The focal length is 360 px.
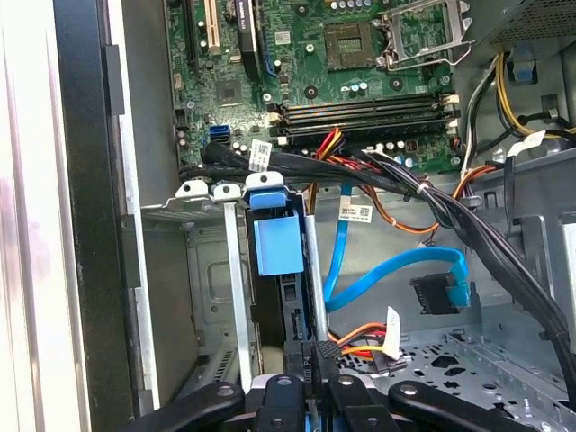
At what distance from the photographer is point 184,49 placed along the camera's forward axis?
31.2 cm

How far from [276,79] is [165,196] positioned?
0.481 ft

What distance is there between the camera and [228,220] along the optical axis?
0.558ft

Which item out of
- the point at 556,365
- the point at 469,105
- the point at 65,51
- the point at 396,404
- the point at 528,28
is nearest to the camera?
the point at 396,404

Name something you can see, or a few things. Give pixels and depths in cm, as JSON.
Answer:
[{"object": "disk", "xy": [276, 246], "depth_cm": 16.6}]

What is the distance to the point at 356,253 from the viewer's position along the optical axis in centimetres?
32.3

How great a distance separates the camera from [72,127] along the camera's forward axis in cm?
15.0

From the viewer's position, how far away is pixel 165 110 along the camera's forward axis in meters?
0.283

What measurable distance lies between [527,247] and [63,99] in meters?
0.345

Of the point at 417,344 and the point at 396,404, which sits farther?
the point at 417,344

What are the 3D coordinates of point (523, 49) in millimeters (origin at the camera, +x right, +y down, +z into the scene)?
(200, -144, 297)

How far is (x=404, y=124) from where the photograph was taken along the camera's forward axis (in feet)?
0.906

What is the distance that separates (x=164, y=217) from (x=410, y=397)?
185 mm

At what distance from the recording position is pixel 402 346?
0.314 meters

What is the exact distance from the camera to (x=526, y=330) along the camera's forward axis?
0.253m

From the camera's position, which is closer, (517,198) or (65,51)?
(65,51)

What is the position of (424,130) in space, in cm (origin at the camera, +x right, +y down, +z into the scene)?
(11.8, -7.6, 30.3)

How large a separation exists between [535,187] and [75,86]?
0.854ft
